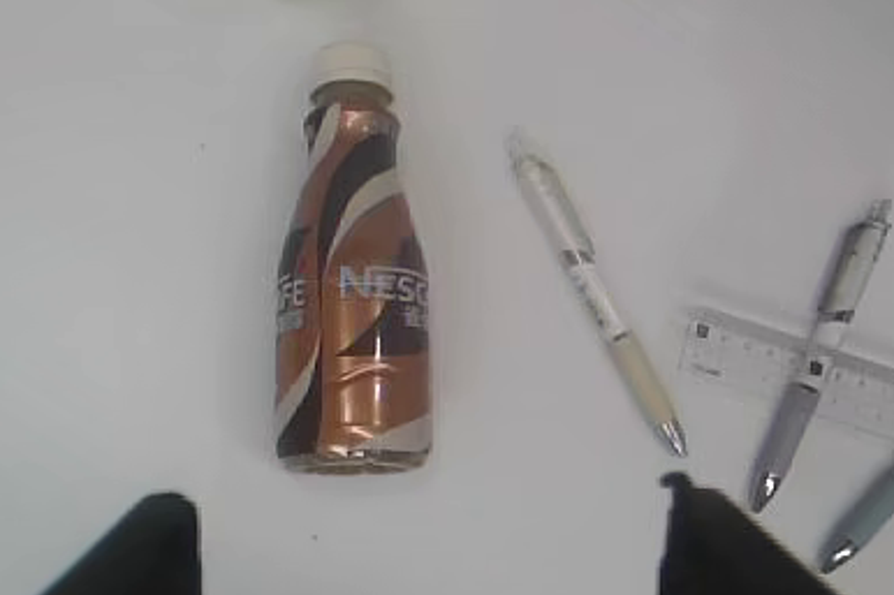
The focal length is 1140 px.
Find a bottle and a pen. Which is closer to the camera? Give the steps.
Bottle: at (350, 281), depth ~ 40.4 cm
Pen: at (540, 184), depth ~ 47.2 cm
Comparison: 40.4 < 47.2
Closer to the camera: bottle
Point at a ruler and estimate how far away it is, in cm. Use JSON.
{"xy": [881, 401], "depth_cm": 47.9}
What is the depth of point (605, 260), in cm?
47.9
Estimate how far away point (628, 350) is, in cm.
46.2
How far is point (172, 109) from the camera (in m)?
0.464
